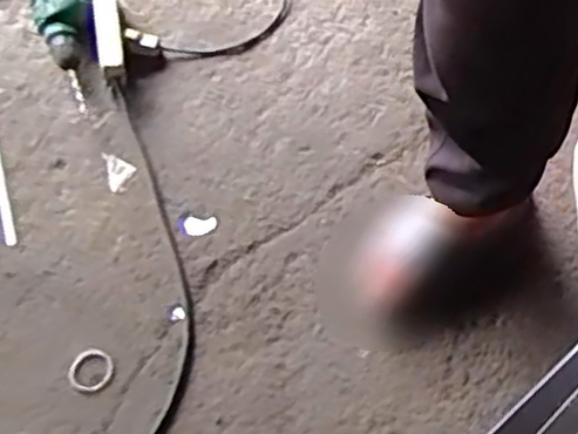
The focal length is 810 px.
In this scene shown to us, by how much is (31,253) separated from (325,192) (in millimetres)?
411

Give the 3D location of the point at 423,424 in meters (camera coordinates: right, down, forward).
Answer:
(0.173, 0.266, 1.038)

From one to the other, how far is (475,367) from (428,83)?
17.41 inches

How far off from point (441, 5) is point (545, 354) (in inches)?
22.29

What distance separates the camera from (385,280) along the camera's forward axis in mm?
1120

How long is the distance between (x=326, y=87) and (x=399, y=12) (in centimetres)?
16.9

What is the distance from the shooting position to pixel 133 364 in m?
1.185

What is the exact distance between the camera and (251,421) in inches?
43.53

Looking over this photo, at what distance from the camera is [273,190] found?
121.5cm

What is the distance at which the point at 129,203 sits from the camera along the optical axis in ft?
4.208

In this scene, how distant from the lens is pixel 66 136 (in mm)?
1334

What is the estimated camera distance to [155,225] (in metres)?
1.257

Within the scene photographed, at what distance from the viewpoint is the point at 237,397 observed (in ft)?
3.688

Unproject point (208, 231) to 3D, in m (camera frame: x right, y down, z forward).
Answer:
(-0.098, 0.021, 1.219)

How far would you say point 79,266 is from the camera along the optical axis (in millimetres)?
1269

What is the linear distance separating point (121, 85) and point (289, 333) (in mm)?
452

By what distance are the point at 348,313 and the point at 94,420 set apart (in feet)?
1.130

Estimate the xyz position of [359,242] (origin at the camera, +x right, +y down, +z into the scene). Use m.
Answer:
(0.102, 0.035, 1.146)
